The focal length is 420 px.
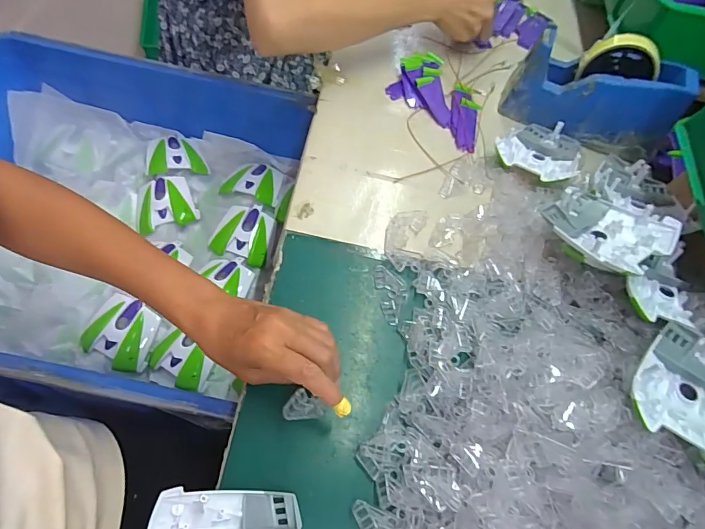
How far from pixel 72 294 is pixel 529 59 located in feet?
2.202

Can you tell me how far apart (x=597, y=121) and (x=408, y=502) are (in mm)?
512

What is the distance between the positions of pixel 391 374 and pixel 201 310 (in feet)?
0.606

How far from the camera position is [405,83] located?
1.953ft

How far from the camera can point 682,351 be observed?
0.376 meters

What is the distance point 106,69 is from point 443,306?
24.36 inches

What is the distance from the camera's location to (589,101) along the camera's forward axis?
551 millimetres

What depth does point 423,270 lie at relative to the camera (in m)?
0.450

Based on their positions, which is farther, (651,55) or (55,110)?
(55,110)

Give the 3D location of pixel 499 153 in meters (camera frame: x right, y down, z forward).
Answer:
(0.179, -0.135, 0.541)

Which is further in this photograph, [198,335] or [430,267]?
[430,267]

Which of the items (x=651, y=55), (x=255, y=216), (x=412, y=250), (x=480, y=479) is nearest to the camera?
(x=480, y=479)

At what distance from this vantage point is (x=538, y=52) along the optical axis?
0.544m

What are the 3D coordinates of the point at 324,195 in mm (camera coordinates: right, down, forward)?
(-34, -78, 492)

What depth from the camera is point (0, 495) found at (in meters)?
0.316

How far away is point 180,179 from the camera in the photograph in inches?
26.18

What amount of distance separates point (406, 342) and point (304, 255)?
140 mm

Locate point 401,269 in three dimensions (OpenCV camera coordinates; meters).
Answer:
(0.051, 0.007, 0.450)

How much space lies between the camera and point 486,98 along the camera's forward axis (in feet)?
2.003

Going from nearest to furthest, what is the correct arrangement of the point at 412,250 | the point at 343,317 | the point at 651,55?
1. the point at 343,317
2. the point at 412,250
3. the point at 651,55

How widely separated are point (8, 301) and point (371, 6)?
61.1cm

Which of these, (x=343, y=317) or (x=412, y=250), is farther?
(x=412, y=250)

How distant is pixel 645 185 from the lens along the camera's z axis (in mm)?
538
